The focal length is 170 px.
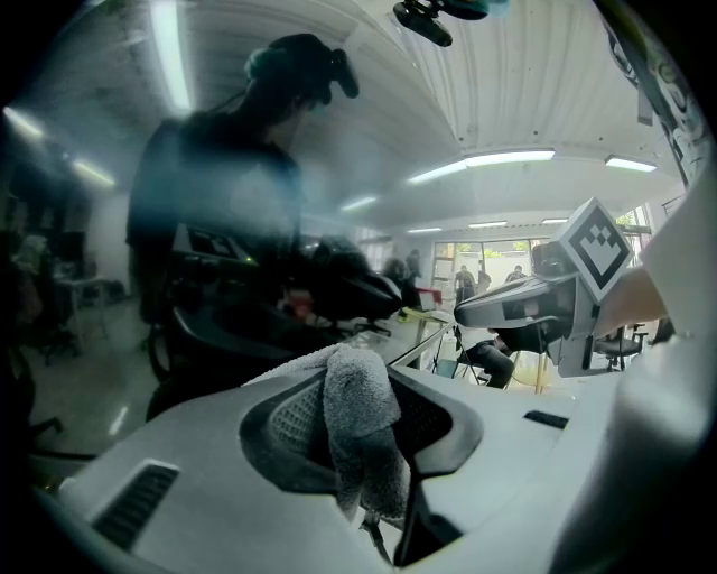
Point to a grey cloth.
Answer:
(361, 427)

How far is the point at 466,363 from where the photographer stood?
59.34 inches
